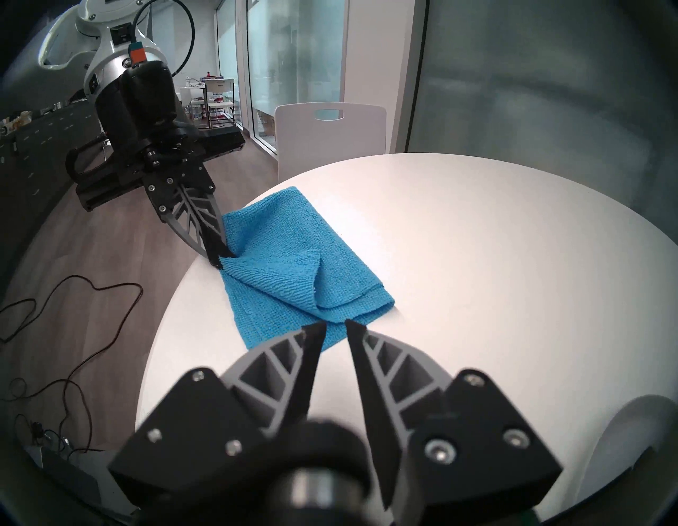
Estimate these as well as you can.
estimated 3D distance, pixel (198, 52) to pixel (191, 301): 588 cm
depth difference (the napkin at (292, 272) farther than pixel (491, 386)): 14 cm
